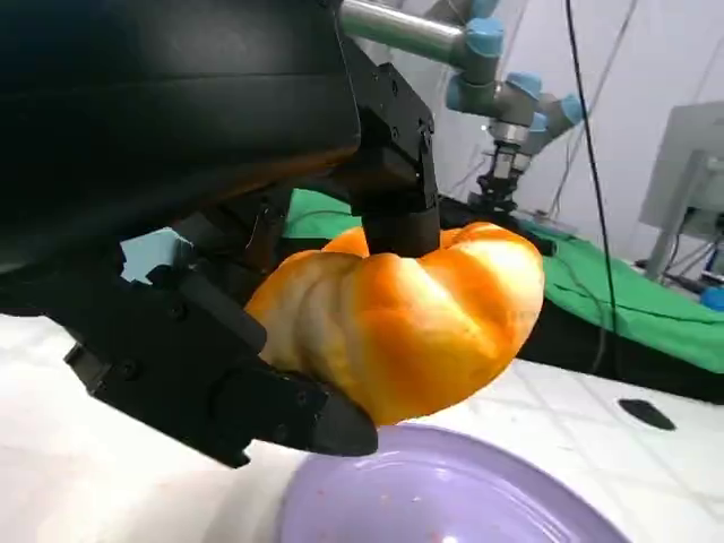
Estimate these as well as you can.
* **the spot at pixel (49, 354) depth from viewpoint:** 311 millimeters
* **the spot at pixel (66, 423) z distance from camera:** 255 millimeters
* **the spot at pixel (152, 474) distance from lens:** 238 millimeters
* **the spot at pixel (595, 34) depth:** 1580 millimeters
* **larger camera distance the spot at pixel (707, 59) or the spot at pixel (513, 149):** the spot at pixel (707, 59)
